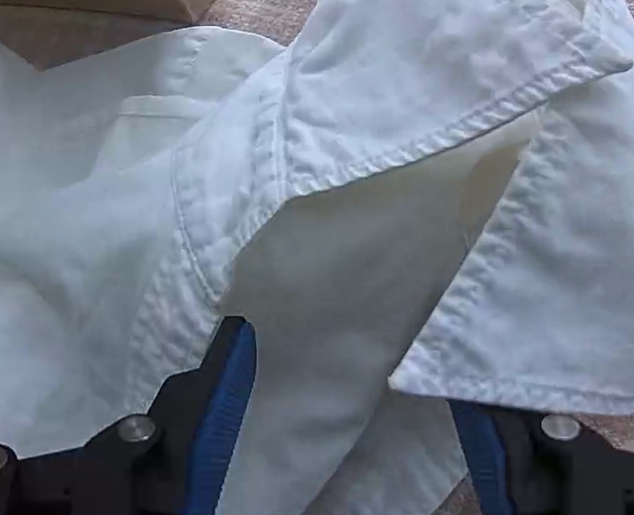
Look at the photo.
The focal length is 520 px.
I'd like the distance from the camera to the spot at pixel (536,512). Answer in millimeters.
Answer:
66mm
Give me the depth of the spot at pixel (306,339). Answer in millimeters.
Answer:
135mm
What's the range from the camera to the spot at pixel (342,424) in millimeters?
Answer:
137mm
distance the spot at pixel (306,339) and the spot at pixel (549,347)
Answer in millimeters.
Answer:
67mm
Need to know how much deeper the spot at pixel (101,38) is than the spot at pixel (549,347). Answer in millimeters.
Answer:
148mm
